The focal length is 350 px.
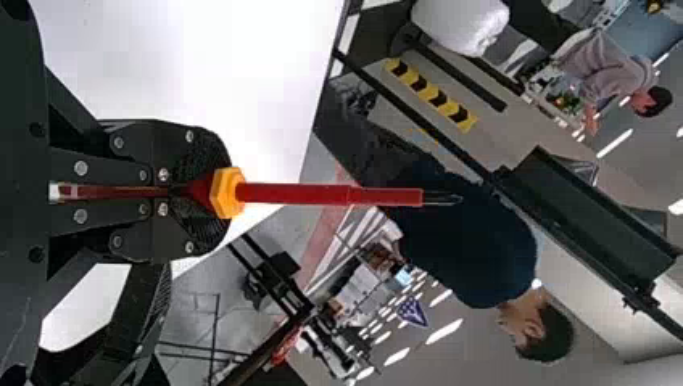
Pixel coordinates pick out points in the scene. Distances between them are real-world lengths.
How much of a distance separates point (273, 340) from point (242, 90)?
53.58 inches

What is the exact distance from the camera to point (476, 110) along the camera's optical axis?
2.483 metres

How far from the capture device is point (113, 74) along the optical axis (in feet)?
1.169

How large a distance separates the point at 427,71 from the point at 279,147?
2.172m

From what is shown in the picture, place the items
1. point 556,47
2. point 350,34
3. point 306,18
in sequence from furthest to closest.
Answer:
point 556,47
point 350,34
point 306,18

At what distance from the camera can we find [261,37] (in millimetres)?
469

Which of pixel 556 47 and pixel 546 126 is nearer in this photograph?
pixel 546 126

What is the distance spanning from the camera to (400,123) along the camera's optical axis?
2816mm

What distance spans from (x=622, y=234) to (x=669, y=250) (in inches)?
6.49

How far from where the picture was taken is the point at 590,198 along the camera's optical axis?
152.9 cm

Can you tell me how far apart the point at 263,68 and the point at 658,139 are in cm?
688.2

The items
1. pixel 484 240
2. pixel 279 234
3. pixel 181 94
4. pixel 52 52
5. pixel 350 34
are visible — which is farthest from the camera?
pixel 279 234

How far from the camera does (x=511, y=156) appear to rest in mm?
2413

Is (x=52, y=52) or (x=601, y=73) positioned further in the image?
(x=601, y=73)

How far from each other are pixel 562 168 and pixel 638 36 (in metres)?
11.072

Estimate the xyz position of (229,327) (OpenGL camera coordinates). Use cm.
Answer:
(-153.3, -186.5, -475.8)

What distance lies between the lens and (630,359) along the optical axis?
243.8 centimetres

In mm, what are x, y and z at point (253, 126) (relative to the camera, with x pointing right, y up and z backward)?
(-151, 112, -601)

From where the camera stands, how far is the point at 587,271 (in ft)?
7.746

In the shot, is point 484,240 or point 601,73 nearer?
point 484,240

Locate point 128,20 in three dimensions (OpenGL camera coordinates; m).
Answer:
(-0.203, 0.164, -0.330)

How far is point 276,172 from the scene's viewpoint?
0.794 metres

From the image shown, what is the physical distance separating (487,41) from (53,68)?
2386 mm
